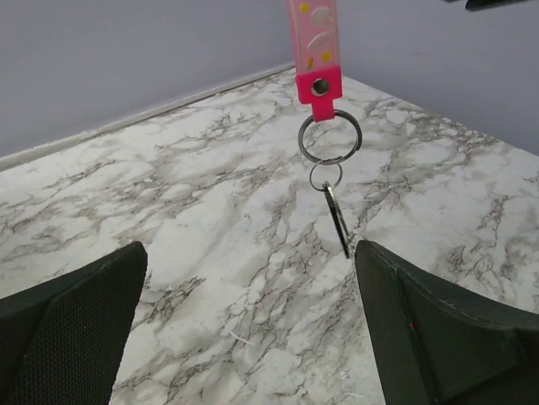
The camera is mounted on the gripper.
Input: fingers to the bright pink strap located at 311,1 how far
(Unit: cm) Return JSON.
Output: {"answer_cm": 9.8}
